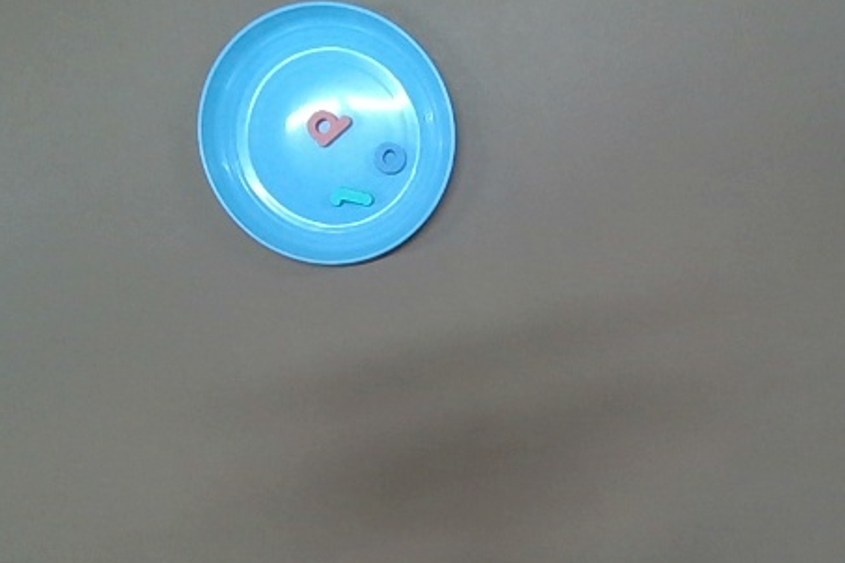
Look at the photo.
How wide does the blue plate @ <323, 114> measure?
~196 mm
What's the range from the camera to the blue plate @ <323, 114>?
~572 mm
